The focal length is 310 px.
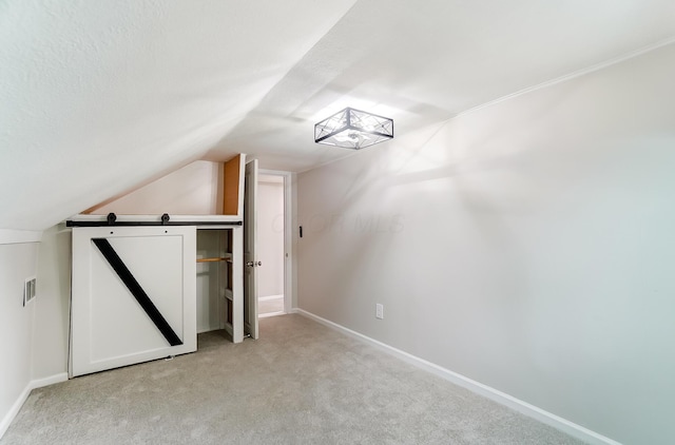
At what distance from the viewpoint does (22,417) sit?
77.6 inches

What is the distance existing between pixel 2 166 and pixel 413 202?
2525mm

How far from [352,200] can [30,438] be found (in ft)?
9.89

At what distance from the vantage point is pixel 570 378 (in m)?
1.83

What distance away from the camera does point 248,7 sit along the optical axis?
721mm

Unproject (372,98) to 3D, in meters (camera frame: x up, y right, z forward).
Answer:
(0.84, 0.24, 2.09)

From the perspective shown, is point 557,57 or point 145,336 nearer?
point 557,57

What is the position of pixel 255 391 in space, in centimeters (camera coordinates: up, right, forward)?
(-126, -61, 229)

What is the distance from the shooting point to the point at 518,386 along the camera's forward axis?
2.05 meters

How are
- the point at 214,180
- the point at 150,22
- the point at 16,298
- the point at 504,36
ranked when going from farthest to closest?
the point at 214,180, the point at 16,298, the point at 504,36, the point at 150,22

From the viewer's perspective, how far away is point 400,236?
9.60ft

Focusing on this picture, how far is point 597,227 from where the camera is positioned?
1.74 meters

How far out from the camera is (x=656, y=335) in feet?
5.11

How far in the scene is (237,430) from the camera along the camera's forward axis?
184 cm

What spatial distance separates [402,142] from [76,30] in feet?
8.85

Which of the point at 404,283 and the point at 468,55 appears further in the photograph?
the point at 404,283

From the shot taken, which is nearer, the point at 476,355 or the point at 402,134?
the point at 476,355

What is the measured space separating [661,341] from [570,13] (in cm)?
163

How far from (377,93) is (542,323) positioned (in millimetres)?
1813

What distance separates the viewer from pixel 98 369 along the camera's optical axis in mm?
2578

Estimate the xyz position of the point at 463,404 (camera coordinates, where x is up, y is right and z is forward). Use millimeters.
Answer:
(-1255, 870, 2127)

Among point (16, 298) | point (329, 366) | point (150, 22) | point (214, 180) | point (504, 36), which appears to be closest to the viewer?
point (150, 22)

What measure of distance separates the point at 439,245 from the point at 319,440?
5.37 feet
